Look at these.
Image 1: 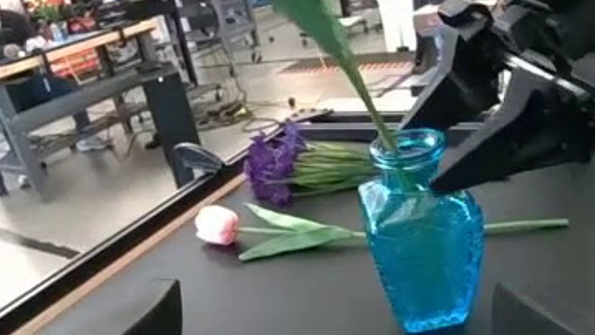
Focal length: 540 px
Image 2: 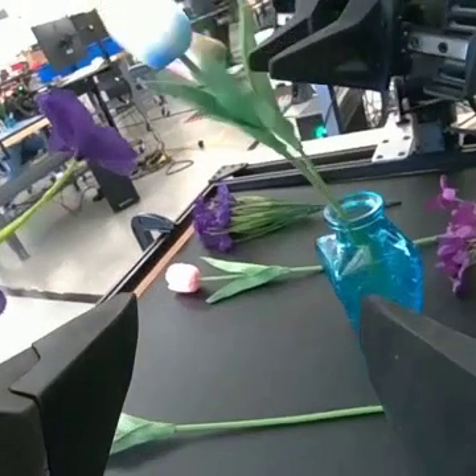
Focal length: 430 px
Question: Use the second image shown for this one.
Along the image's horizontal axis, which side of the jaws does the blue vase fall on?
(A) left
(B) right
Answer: B

